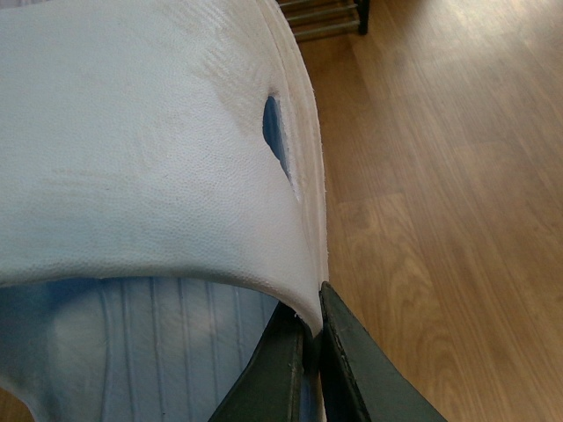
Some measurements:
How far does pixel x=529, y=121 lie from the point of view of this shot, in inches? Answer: approx. 24.1 inches
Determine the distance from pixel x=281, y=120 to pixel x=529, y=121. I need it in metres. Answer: approx. 0.697 metres
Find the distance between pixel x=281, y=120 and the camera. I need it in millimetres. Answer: approx. 86 millimetres
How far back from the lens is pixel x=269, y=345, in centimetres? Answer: approx. 6.9 centimetres
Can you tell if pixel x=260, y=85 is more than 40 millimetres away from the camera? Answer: yes
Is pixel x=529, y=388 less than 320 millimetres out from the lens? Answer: no
